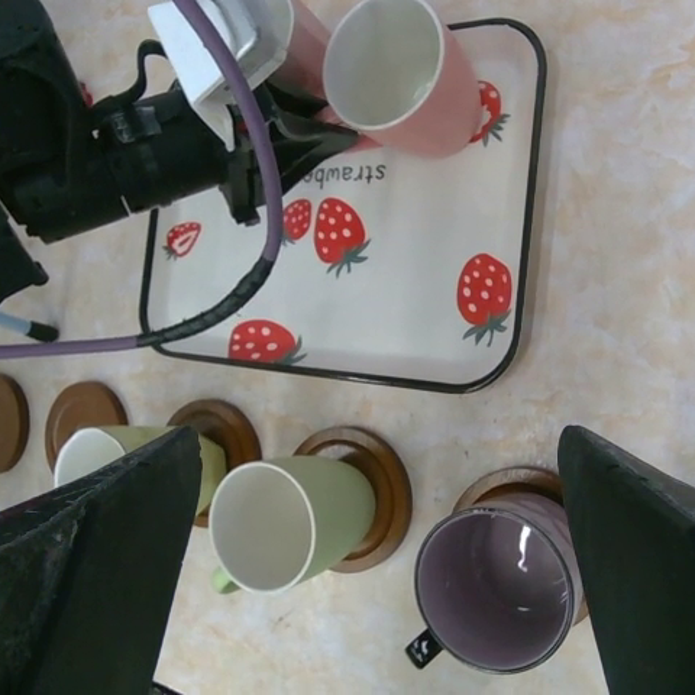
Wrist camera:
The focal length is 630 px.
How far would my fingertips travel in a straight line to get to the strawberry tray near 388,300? Approx. 33.6 cm.
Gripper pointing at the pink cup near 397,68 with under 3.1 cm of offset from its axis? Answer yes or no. No.
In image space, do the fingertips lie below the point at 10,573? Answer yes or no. No.
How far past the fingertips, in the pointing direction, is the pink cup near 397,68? Approx. 31.9 cm.
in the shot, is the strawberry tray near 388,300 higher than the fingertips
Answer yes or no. Yes.
